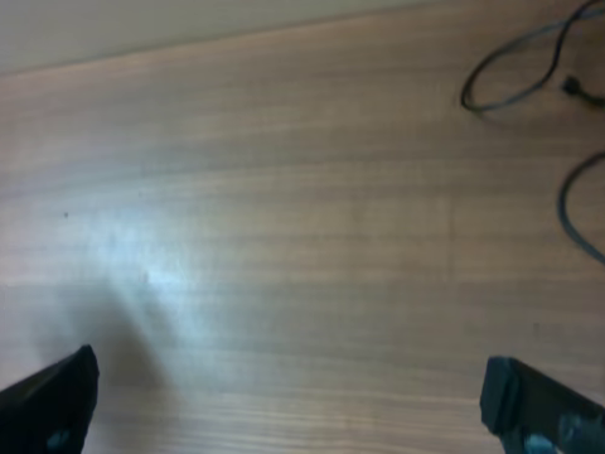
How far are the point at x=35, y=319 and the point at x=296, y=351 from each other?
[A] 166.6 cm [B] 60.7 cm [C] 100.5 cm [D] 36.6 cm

D

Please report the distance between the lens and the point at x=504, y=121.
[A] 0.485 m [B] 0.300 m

A

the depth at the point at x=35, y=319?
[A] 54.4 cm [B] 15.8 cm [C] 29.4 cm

A

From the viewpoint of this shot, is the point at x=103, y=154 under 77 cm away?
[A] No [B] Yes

B

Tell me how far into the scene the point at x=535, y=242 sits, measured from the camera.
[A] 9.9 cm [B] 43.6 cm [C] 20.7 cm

B

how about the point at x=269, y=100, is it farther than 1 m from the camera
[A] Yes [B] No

B

